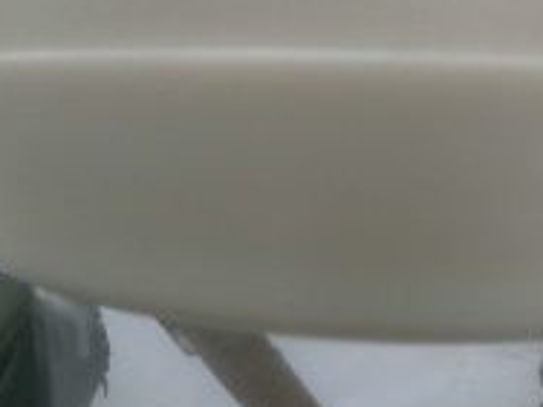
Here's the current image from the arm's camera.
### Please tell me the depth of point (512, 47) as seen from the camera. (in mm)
~47 millimeters.

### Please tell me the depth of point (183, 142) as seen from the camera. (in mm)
~47 millimeters.

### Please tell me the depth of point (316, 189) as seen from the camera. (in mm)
~45 millimeters.

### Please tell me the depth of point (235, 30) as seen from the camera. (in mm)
~47 millimeters.

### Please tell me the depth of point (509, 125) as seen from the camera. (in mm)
~44 millimeters.

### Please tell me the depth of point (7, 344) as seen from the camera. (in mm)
~69 millimeters.

